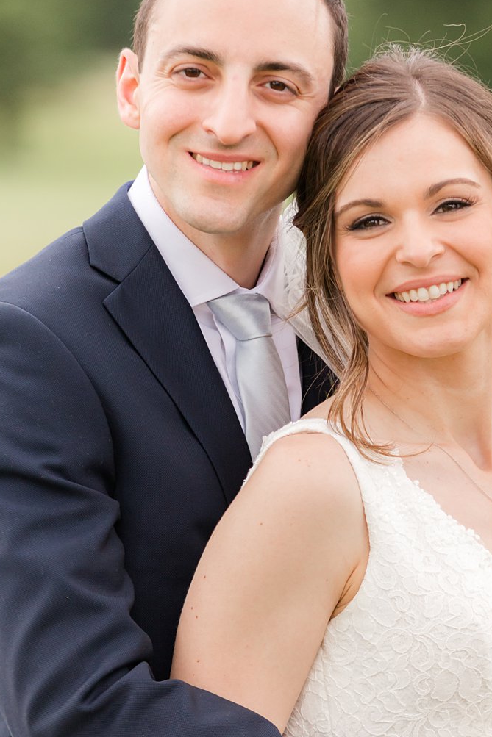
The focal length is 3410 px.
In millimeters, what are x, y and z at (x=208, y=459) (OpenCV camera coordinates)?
(-49, 120, 4468)

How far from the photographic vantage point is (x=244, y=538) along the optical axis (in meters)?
4.19

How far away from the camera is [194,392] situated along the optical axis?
177 inches

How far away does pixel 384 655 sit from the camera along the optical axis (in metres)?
4.28

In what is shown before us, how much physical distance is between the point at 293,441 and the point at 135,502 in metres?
0.22

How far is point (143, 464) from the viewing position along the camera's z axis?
14.3ft

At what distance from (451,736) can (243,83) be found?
3.28ft

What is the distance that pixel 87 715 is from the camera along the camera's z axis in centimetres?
393

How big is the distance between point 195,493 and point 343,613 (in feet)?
0.88

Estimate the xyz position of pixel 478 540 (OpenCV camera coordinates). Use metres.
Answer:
(0.31, 0.23, 4.49)

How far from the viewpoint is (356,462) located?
4.39 meters

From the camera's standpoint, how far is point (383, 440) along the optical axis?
456 centimetres

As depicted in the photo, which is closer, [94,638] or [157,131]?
[94,638]

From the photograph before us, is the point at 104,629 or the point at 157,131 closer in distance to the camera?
the point at 104,629

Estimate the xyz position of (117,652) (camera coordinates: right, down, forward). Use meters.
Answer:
(-0.15, 0.33, 4.00)

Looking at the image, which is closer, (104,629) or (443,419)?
(104,629)

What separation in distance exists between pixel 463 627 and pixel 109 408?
53 cm

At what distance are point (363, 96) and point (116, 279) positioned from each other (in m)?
0.44

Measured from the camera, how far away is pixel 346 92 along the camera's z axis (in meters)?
4.79

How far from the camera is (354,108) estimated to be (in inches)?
184

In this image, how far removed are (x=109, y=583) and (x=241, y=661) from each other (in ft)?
0.64
